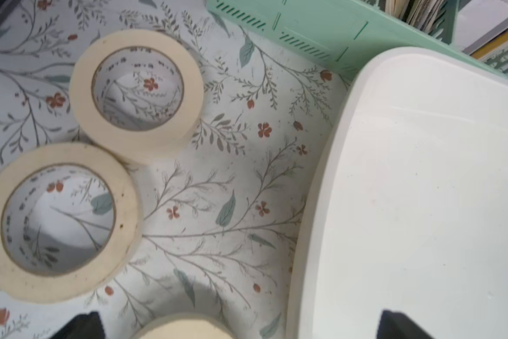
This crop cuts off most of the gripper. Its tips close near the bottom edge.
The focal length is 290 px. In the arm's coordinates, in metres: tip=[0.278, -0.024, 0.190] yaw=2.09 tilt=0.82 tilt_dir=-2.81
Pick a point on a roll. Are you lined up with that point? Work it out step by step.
Roll: pixel (194, 333)
Where the gripper would land if lowered straight down: (197, 290)
Offset right in the picture ≈ -0.003 m
Offset up in the picture ≈ -0.026 m
Picture right, in the arm's axes = (cos(yaw), sin(yaw)) = (cos(2.09), sin(2.09)) = (-0.496, 0.868)
Picture up, in the arm's axes = (-sin(yaw), cos(yaw)) = (-0.868, -0.496)
Move = offset right × picture right + offset up × picture up = -0.003 × (-0.496, 0.868) + (-0.026) × (-0.868, -0.496) = (0.024, 0.010) m
Target = tip + move = (0.278, -0.024) + (0.024, 0.010) = (0.302, -0.014) m
Distance to move = √(0.024² + 0.010²) = 0.026 m
Lined up (within 0.02 m)? 0.026 ≥ 0.02, so no
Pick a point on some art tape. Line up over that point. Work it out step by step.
Art tape: pixel (136, 88)
Where the gripper would land if lowered straight down: (197, 290)
Offset right in the picture ≈ -0.071 m
Offset up in the picture ≈ 0.181 m
Picture right, in the arm's axes = (cos(yaw), sin(yaw)) = (cos(2.09), sin(2.09)) = (-0.496, 0.868)
Picture up, in the arm's axes = (-sin(yaw), cos(yaw)) = (-0.868, -0.496)
Move = offset right × picture right + offset up × picture up = -0.071 × (-0.496, 0.868) + 0.181 × (-0.868, -0.496) = (-0.122, -0.151) m
Target = tip + move = (0.278, -0.024) + (-0.122, -0.151) = (0.156, -0.175) m
Distance to move = √((-0.122)² + (-0.151)²) = 0.194 m
Lined up before the move (within 0.02 m)? 0.194 ≥ 0.02, so no
